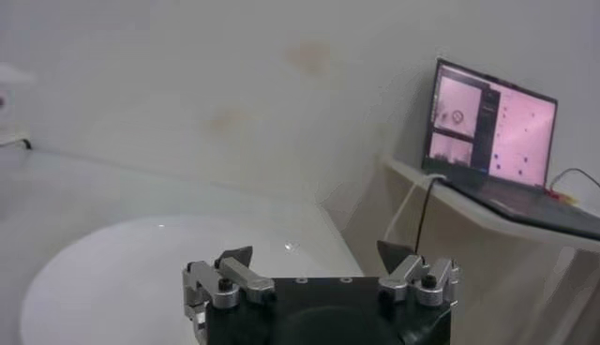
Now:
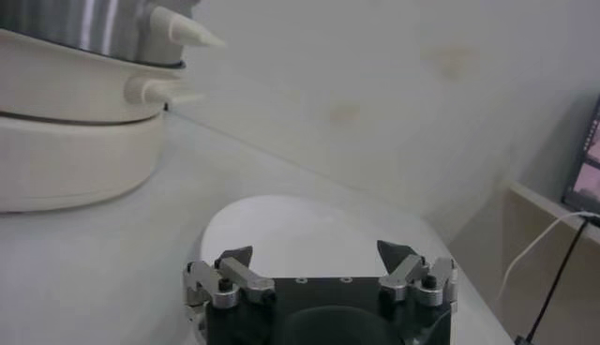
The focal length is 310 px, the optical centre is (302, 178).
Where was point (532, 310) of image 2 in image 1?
hidden
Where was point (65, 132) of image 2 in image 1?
out of view
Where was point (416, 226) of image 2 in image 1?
[308, 214]
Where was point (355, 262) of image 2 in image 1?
hidden
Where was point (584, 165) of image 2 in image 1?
[434, 134]
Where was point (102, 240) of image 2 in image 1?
out of view
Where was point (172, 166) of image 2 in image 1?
[24, 207]
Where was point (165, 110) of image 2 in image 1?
[28, 148]
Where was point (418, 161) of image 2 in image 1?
[302, 154]
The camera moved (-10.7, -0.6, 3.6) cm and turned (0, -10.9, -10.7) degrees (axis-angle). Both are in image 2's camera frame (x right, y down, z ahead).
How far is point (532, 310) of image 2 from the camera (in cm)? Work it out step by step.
Same point in image 1: hidden, so can't triangulate
Depth by eye ≈ 55.3 cm
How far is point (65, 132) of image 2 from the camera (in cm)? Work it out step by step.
Same point in image 1: out of view, so can't triangulate
Depth by eye ≈ 23.9 cm
